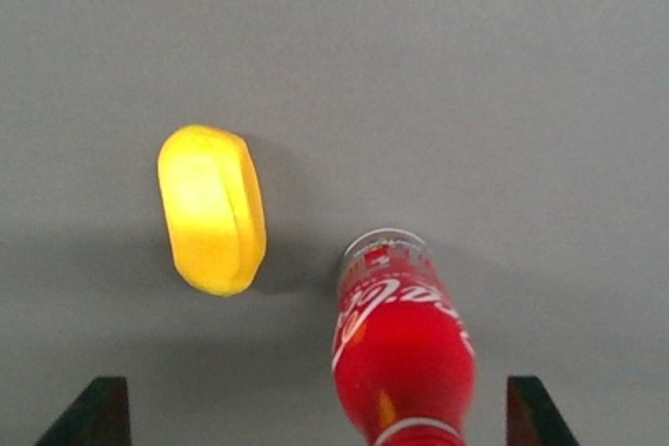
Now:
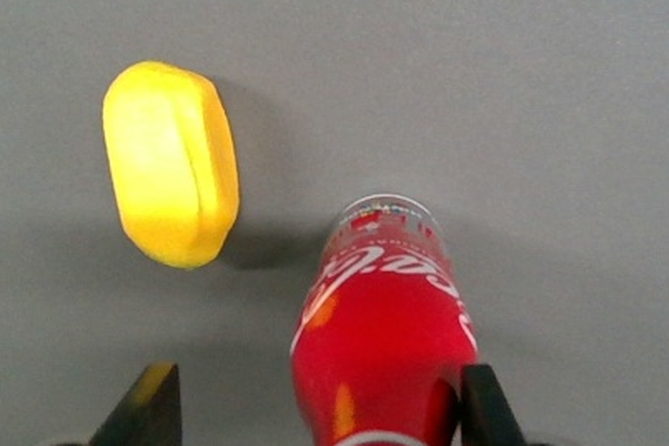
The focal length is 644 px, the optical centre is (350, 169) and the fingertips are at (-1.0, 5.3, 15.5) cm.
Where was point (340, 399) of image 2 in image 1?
[383, 398]
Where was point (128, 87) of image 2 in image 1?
[180, 149]
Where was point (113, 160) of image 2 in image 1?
[169, 209]
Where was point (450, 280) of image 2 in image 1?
[450, 303]
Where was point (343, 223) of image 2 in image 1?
[357, 256]
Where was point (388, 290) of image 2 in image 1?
[409, 315]
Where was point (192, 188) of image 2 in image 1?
[233, 231]
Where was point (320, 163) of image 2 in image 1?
[333, 204]
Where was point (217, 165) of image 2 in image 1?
[252, 211]
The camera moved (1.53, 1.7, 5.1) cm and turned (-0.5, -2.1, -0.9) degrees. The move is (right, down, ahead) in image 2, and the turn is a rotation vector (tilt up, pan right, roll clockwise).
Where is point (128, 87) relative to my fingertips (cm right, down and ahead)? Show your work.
Match in image 1: (180, 149)
Lens distortion: small
With the camera's turn undone = (180, 149) rotated by (0.5, 2.1, 0.9) degrees = (205, 141)
Shift in x = 205 - 128 = 77 px
Pixels from centre = 205 - 350 = -145 px
Depth = (focal length × move right - pixels from centre × move ahead) / shift = (644 × 1.53 - (-145) × 5.1) / 77 = (985.32 - (-739.5)) / 77 = 1724.82 / 77 = 22.4 cm
Right of the camera = (x - centre x) × depth / focal length = (128 - 350) × 22.4 / 644 = -7.7 cm
Down from the camera = (y - centre y) × depth / focal length = (87 - 169) × 22.4 / 644 = -2.9 cm
Offset = (right, down, depth) - fingertips = (-7.7, -2.9, 22.4) - (-1.0, 5.3, 15.5) = (-6.7, -8.2, 6.9) cm
Would the fingertips close on that exact spot? no
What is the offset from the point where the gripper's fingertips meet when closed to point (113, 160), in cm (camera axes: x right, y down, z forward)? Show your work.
Match in image 1: (169, 209)
Lens distortion: small
With the camera's turn undone = (169, 209) rotated by (0.5, 2.1, 0.9) degrees = (194, 200)
Shift in x = 194 - 113 = 81 px
Pixels from centre = 194 - 350 = -156 px
Depth = (focal length × move right - pixels from centre × move ahead) / shift = (644 × 1.53 - (-156) × 5.1) / 81 = (985.32 - (-795.6)) / 81 = 1780.92 / 81 = 22.0 cm
Right of the camera = (x - centre x) × depth / focal length = (113 - 350) × 22.0 / 644 = -8.1 cm
Down from the camera = (y - centre y) × depth / focal length = (160 - 169) × 22.0 / 644 = -0.3 cm
Offset = (right, down, depth) - fingertips = (-8.1, -0.3, 22.0) - (-1.0, 5.3, 15.5) = (-7.1, -5.6, 6.5) cm
Would the fingertips close on that exact spot? no
